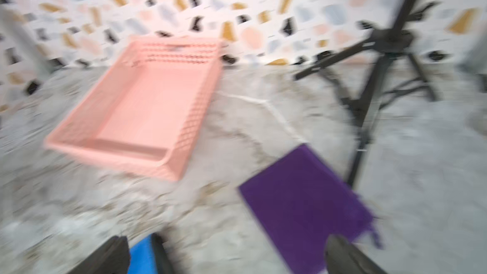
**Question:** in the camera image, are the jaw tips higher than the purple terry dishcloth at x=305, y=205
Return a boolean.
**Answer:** False

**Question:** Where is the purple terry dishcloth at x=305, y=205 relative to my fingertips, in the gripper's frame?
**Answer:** 0.118m to the right; 0.162m down; 0.182m forward

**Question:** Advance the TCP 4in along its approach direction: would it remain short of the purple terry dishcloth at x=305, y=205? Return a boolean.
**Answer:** True

